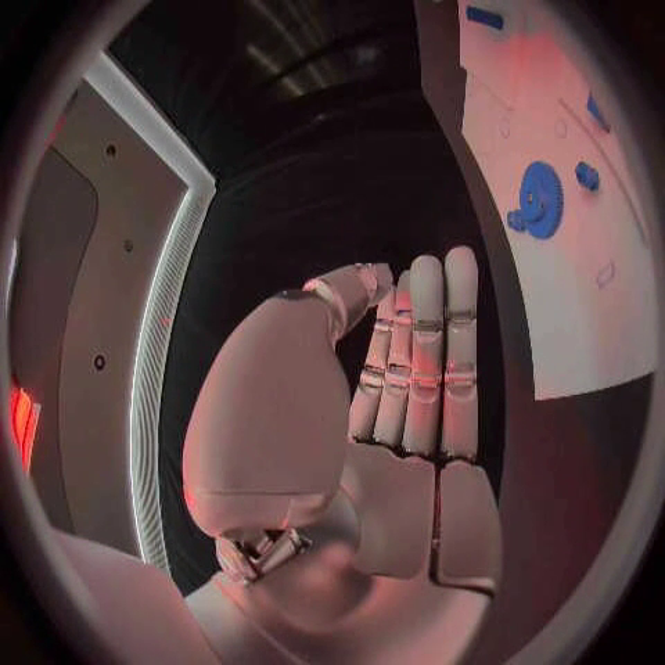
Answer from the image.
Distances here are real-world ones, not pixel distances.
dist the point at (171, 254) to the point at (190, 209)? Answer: 36.9 cm or so.
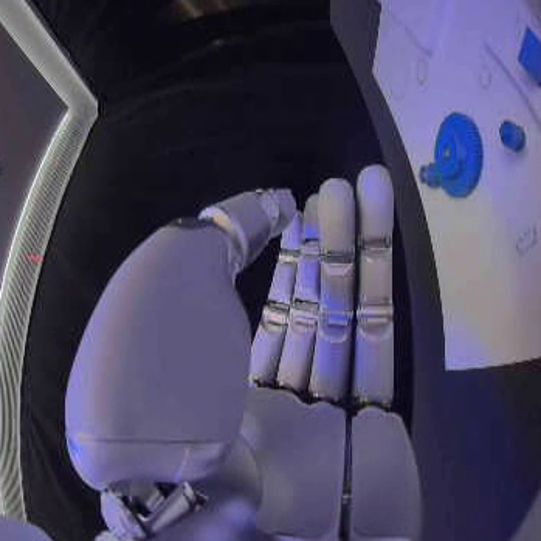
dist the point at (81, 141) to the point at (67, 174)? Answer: 25.5 cm or so.
